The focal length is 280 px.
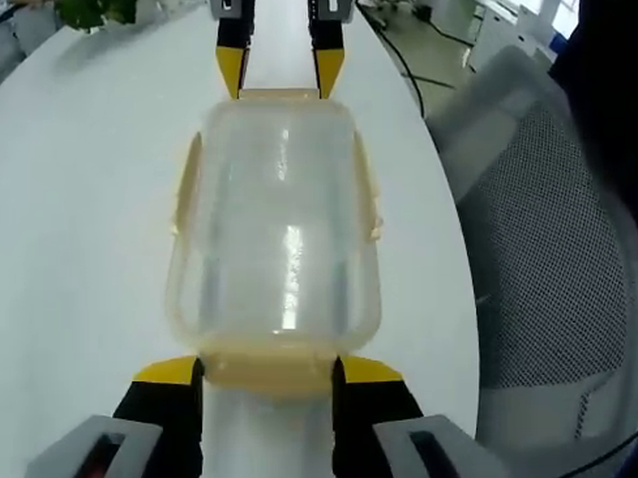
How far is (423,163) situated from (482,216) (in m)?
0.09

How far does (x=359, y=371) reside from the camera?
9.6cm

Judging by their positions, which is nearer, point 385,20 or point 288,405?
point 288,405

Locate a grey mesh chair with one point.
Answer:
[549, 238]

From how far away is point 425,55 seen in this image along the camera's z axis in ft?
7.02

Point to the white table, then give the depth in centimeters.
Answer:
(54,212), 20.4 centimeters

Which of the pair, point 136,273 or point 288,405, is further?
point 136,273

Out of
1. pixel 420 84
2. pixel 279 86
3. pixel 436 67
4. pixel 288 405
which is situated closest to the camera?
pixel 288 405

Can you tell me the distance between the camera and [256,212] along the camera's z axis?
188mm

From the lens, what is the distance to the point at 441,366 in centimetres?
19.9

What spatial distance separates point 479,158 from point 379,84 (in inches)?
7.13

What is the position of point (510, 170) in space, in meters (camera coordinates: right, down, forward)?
(0.220, -0.073, 0.251)

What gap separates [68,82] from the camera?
31.4cm

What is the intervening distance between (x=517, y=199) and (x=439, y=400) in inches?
8.51

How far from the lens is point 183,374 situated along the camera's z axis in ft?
0.27

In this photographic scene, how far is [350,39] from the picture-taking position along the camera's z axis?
423 millimetres

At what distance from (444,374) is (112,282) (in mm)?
293

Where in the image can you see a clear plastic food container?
[275, 238]

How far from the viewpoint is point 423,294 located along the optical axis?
8.87 inches

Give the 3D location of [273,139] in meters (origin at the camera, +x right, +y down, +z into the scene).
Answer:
(-0.034, -0.077, 0.201)

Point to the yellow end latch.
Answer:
(269,376)
